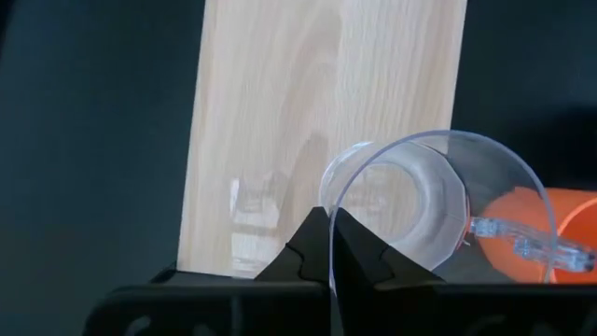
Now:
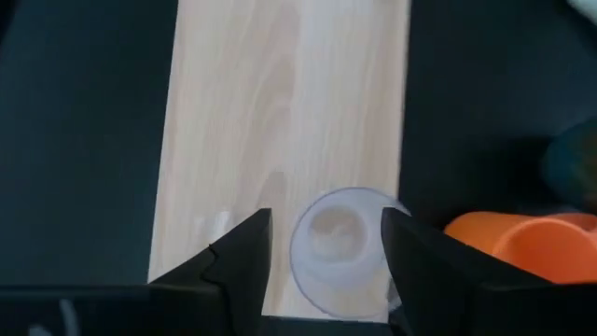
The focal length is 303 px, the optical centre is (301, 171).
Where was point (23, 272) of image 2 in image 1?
[53, 231]
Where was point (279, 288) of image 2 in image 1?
hidden
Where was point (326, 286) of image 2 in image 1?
hidden
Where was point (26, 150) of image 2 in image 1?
[50, 106]
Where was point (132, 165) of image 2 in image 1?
[160, 125]
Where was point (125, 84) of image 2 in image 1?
[152, 36]
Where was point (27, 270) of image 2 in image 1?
[56, 229]
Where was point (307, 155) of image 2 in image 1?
[351, 118]
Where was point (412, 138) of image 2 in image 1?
[461, 105]
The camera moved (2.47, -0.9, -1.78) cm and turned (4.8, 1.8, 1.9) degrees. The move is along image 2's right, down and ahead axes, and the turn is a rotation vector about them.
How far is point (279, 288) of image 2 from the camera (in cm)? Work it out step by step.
Same point in image 1: hidden, so can't triangulate
Depth by eye ≈ 24.6 cm
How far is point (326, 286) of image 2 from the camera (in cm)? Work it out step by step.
Same point in image 1: hidden, so can't triangulate
Depth by eye ≈ 24.7 cm
